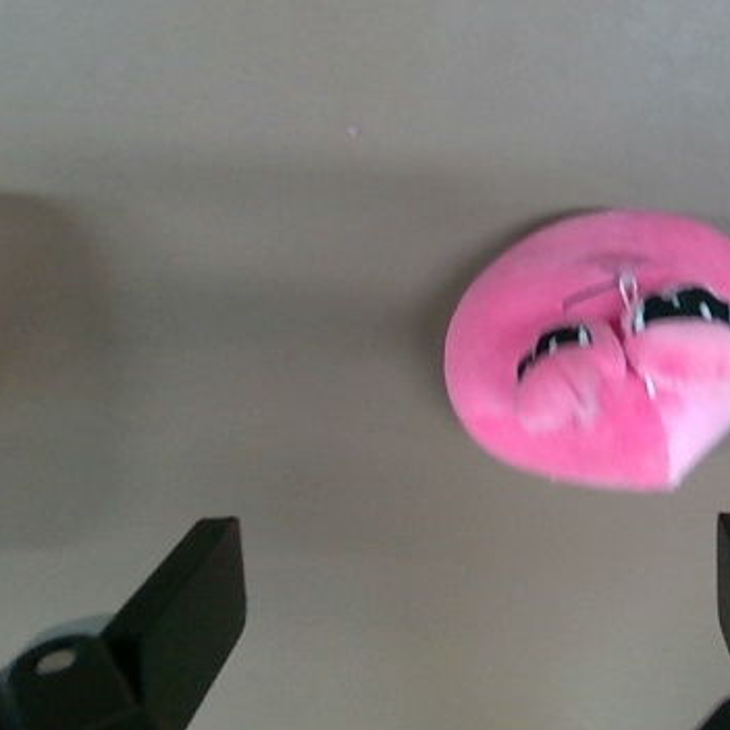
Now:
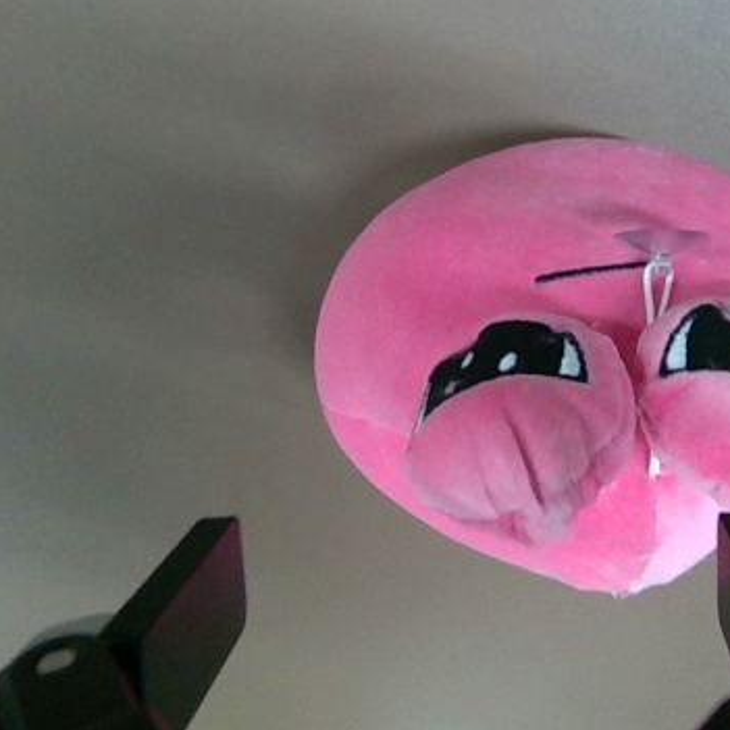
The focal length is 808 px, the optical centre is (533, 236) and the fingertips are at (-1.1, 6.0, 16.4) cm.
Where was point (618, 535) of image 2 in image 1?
[643, 430]
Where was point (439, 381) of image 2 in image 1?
[522, 369]
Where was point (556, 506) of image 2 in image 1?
[590, 402]
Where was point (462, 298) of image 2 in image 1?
[524, 326]
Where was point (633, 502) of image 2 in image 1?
[644, 412]
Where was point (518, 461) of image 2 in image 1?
[567, 387]
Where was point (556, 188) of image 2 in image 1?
[563, 250]
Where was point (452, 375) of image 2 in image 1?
[527, 363]
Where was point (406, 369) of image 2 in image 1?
[503, 374]
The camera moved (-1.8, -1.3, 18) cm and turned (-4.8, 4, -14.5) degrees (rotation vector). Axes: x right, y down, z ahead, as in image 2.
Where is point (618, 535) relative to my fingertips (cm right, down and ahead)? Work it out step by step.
Same point in image 1: (643, 430)
Lens distortion: small
Without the rotation = (643, 430) rotated by (4.8, -4, 14.5) degrees = (543, 373)
Disparity in y = 373 - 535 = -162 px
Pixels from centre = 373 - 236 = 137 px
Depth = (focal length · move down - pixels from centre · move ahead) / disparity = (808 · (-1.3) - 137 · 18) / (-162) = (-1050.4 - 2466) / (-162) = -3516.4 / (-162) = 21.7 cm
Right of the camera = (x - centre x) · depth / focal length = (618 - 533) · 21.7 / 808 = 2.3 cm
Down from the camera = (y - centre y) · depth / focal length = (535 - 236) · 21.7 / 808 = 8.0 cm
Offset = (right, down, depth) - fingertips = (2.3, 8.0, 21.7) - (-1.1, 6.0, 16.4) = (3.4, 2.0, 5.3) cm
Between the fingers? no
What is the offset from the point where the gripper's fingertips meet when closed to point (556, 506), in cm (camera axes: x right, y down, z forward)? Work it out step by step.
Same point in image 1: (590, 402)
Lens distortion: small
Without the rotation = (590, 402) rotated by (4.8, -4, 14.5) degrees = (499, 335)
Disparity in y = 335 - 506 = -171 px
Pixels from centre = 335 - 236 = 99 px
Depth = (focal length · move down - pixels from centre · move ahead) / disparity = (808 · (-1.3) - 99 · 18) / (-171) = (-1050.4 - 1782) / (-171) = -2832.4 / (-171) = 16.6 cm
Right of the camera = (x - centre x) · depth / focal length = (556 - 533) · 16.6 / 808 = 0.5 cm
Down from the camera = (y - centre y) · depth / focal length = (506 - 236) · 16.6 / 808 = 5.5 cm
Offset = (right, down, depth) - fingertips = (0.5, 5.5, 16.6) - (-1.1, 6.0, 16.4) = (1.6, -0.5, 0.2) cm
Between the fingers? yes
